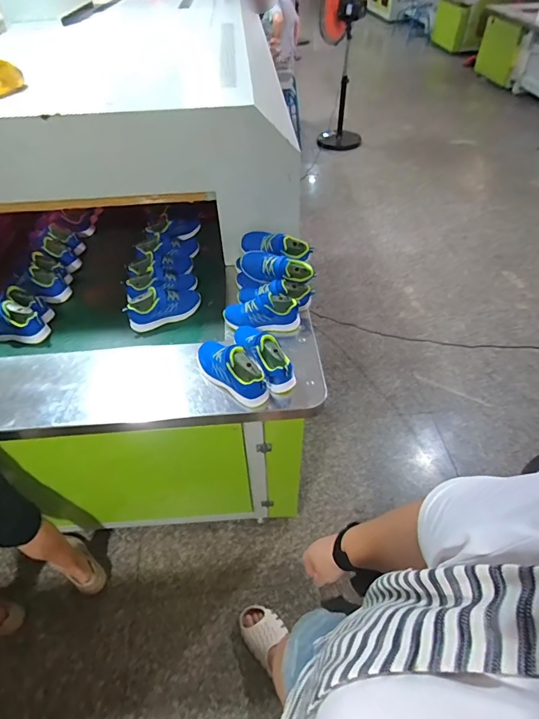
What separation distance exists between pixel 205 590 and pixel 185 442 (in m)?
0.538

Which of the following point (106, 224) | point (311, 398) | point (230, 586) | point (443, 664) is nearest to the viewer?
point (443, 664)

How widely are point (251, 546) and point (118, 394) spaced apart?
0.806 m

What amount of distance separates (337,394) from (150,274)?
3.638 ft

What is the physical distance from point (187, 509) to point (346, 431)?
76.3 cm

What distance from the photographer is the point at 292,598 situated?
134.0 centimetres

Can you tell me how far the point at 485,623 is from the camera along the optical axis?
19.5cm

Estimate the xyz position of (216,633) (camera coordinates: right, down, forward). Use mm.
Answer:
(-167, 862, 1280)

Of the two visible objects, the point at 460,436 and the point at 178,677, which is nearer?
the point at 178,677

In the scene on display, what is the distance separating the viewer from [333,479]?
1632mm

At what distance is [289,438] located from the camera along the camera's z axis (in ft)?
4.483

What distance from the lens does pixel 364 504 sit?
61.59 inches

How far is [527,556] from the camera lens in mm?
199

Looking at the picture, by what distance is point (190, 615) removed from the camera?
1.337 m

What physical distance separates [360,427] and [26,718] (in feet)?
4.953

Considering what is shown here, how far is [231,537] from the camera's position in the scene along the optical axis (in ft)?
4.820

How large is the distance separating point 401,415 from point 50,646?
158.3cm

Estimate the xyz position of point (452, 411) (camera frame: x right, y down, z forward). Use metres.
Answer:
(0.816, 0.231, 1.812)

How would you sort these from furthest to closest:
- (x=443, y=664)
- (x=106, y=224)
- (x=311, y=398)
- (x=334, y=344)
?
(x=334, y=344), (x=106, y=224), (x=311, y=398), (x=443, y=664)

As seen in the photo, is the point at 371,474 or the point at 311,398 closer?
the point at 311,398

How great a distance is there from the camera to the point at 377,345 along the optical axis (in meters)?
2.150

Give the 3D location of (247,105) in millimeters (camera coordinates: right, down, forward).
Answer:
(-60, -672, 1076)

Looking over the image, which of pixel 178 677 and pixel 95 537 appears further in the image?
pixel 95 537
